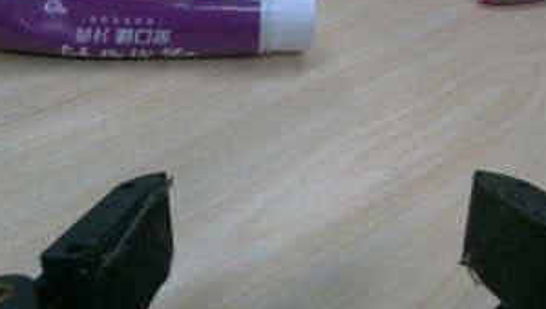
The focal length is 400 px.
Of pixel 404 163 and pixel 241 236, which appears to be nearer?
pixel 241 236

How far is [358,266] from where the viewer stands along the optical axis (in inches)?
5.11

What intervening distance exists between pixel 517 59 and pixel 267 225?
0.531 ft

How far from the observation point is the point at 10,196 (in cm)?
13.1

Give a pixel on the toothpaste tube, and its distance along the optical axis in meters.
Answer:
[97,21], 0.158 meters

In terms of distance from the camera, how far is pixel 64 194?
133mm

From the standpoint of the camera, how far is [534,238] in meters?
0.070

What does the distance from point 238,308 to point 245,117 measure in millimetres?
74

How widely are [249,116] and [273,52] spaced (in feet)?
0.111

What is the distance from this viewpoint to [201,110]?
16.0 cm

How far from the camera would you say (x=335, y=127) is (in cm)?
16.2

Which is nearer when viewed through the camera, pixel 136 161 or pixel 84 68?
pixel 136 161

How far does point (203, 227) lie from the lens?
0.132m

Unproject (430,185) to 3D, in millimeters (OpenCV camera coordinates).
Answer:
(61, 12, 151)

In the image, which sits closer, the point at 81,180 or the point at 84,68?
the point at 81,180

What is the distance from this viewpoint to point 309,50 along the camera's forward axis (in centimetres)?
18.7

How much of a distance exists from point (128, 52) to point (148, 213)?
0.346 ft

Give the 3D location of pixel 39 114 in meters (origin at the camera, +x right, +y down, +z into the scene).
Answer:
(-0.087, -0.015, 0.151)
